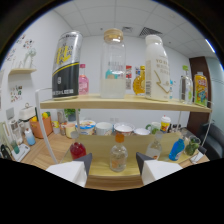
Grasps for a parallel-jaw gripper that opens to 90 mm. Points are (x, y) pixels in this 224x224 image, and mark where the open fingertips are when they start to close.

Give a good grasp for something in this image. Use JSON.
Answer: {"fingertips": [[103, 144], [133, 152]]}

